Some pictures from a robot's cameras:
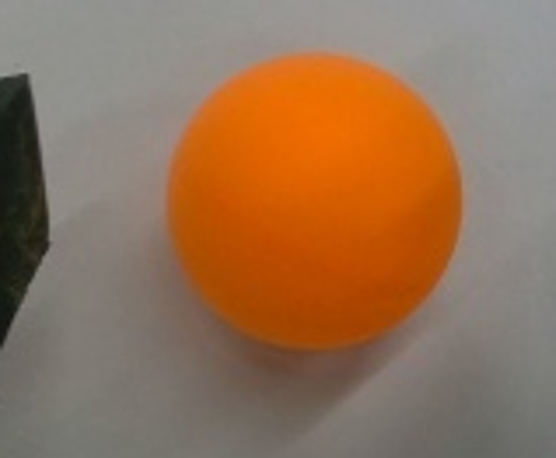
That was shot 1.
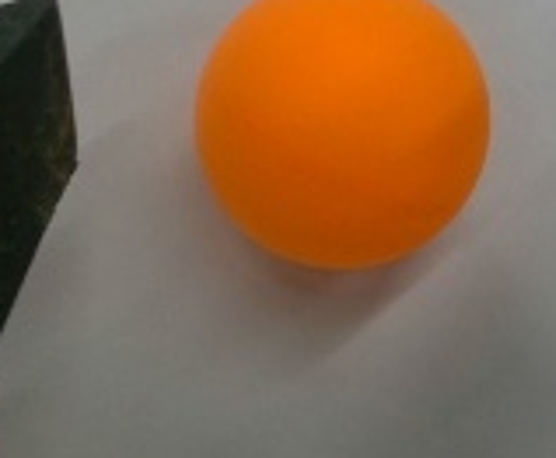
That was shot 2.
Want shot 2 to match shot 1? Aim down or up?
up

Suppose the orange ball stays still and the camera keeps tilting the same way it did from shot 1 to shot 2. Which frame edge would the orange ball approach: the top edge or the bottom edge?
the top edge

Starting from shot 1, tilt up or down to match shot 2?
down

